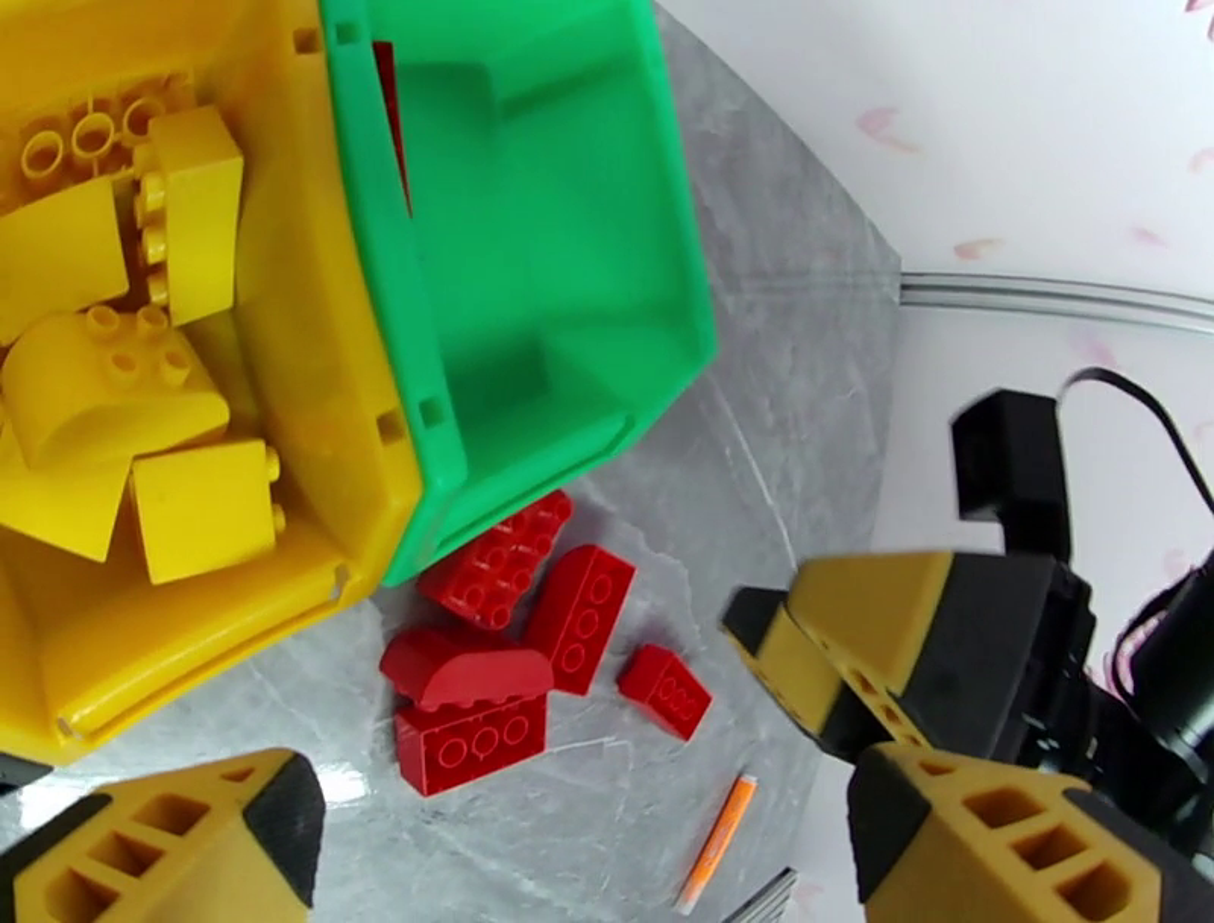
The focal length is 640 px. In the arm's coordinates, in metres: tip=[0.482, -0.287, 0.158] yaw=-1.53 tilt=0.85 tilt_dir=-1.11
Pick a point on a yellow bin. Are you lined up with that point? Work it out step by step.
Yellow bin: pixel (325, 380)
Spot straight below the gripper: (312, 602)
Error right in the image ≈ -0.004 m
Error up in the image ≈ 0.061 m
Image right, in the arm's axes = (cos(yaw), sin(yaw)) = (cos(-1.53), sin(-1.53)) = (0.041, -0.999)
Image up, in the arm's axes = (-sin(yaw), cos(yaw)) = (0.999, 0.041)
Move = error right * image right + error up * image up = -0.004 * (0.041, -0.999) + 0.061 * (0.999, 0.041) = (0.061, 0.006) m
Target = tip + move = (0.482, -0.287) + (0.061, 0.006) = (0.543, -0.281) m
Length of the move = sqrt(0.061^2 + 0.006^2) = 0.061 m
Lined up (within 0.02 m)? 0.061 >= 0.02, so no
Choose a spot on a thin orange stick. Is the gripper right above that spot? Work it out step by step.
Thin orange stick: pixel (718, 838)
Spot straight below the gripper: (312, 602)
Error right in the image ≈ 0.295 m
Error up in the image ≈ -0.298 m
Image right, in the arm's axes = (cos(yaw), sin(yaw)) = (cos(-1.53), sin(-1.53)) = (0.041, -0.999)
Image up, in the arm's axes = (-sin(yaw), cos(yaw)) = (0.999, 0.041)
Move = error right * image right + error up * image up = 0.295 * (0.041, -0.999) + (-0.298) * (0.999, 0.041) = (-0.286, -0.307) m
Target = tip + move = (0.482, -0.287) + (-0.286, -0.307) = (0.196, -0.594) m
Length of the move = sqrt((-0.286)^2 + (-0.307)^2) = 0.420 m
Lined up (within 0.02 m)? 0.420 >= 0.02, so no
